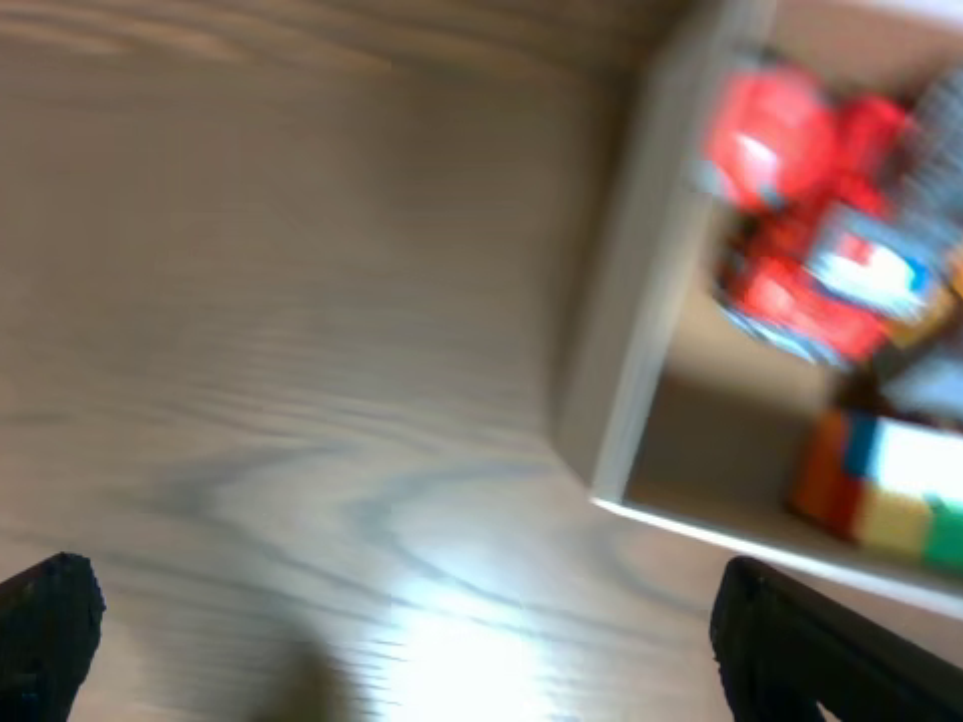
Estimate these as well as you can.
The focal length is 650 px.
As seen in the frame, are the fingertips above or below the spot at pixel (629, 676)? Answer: Above
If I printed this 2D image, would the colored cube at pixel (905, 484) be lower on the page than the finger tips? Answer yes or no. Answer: No
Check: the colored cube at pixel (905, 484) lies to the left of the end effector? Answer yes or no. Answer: No
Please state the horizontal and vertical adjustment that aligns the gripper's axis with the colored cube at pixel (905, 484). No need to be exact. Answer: Right by 20 cm and down by 8 cm
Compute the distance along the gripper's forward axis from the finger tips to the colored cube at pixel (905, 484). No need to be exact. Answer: 14 cm
